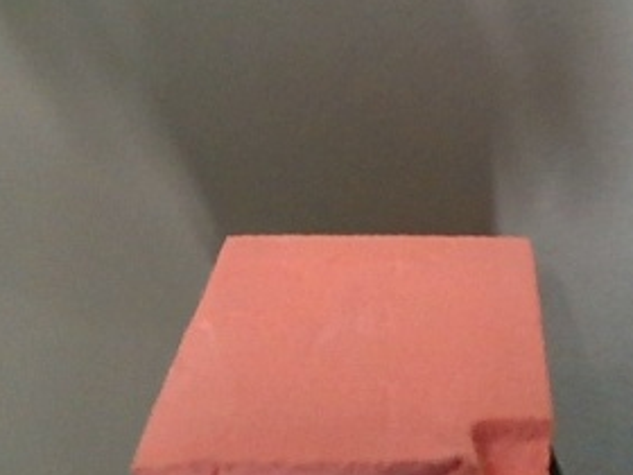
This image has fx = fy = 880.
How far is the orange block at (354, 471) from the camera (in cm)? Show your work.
True size: about 5.6 cm
Edges: (134, 471), (545, 471)
Apparent size = 545 - 134 = 411 px
Distance = focal length * true size / apparent size = 880 * 5.6 / 411 = 12.0 cm
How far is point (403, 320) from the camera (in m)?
0.143
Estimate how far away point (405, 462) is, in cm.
11.6
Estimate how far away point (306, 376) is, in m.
0.131
